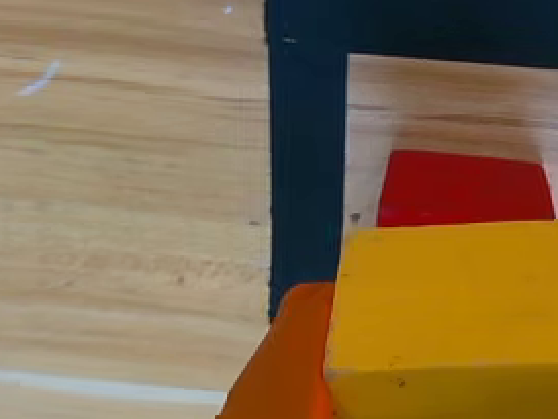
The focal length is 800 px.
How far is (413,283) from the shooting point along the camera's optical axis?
0.125 metres

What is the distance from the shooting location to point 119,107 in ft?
0.720

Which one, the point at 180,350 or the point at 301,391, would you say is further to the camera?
the point at 180,350

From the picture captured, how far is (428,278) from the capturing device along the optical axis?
125 mm

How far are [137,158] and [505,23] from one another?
0.336 feet

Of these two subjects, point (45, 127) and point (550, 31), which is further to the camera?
point (45, 127)

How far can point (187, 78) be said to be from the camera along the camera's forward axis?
21.2cm

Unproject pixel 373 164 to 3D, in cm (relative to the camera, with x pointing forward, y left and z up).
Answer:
(21.2, -2.5, 1.2)

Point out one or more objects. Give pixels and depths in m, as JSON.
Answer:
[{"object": "tape", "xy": [305, 152], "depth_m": 0.214}, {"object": "red cube", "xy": [465, 191], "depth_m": 0.188}, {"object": "yellow cube", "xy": [465, 301], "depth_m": 0.119}]

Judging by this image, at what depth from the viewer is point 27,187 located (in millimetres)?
235

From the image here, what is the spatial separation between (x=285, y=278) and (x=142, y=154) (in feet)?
0.168

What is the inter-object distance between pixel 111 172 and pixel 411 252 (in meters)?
0.118

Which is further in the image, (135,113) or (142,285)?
(142,285)

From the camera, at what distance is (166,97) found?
8.48 inches

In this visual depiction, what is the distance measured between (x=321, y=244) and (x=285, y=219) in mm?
12

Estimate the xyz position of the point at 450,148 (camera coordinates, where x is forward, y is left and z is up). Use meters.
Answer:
(0.205, -0.044, 0.016)

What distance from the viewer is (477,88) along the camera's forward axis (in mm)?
197

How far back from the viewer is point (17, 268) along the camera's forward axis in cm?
24.8
